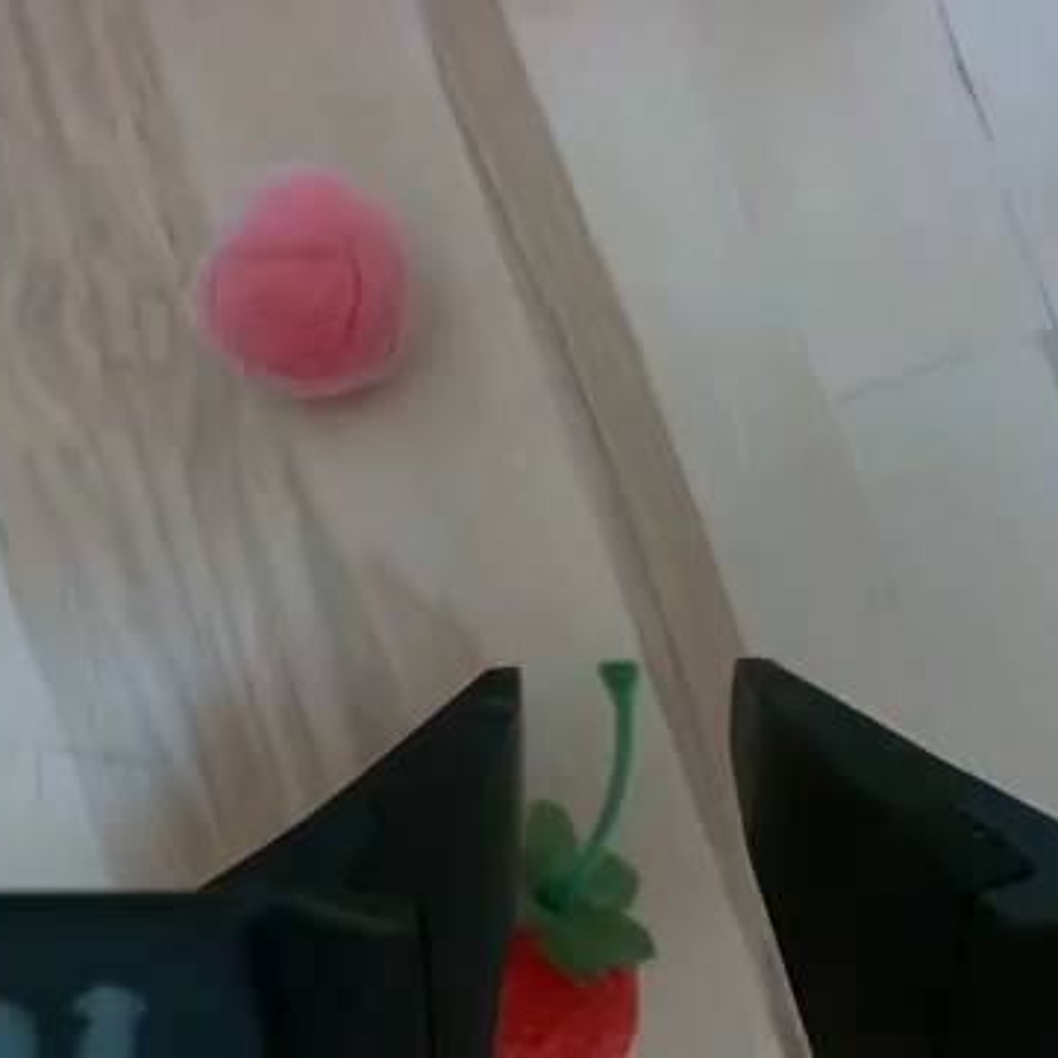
- How far is the pink ball at x=307, y=280 from where the picture was taken (cm)? Format: JSON
- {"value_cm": 13.1}
- Jaw opening for the pink ball at x=307, y=280 (cm)? Format: JSON
- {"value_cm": 2.9}
- Could you work out the distance between the pink ball at x=307, y=280 and the red strawberry at x=571, y=985 (cm)? Format: JSON
- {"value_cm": 10.6}
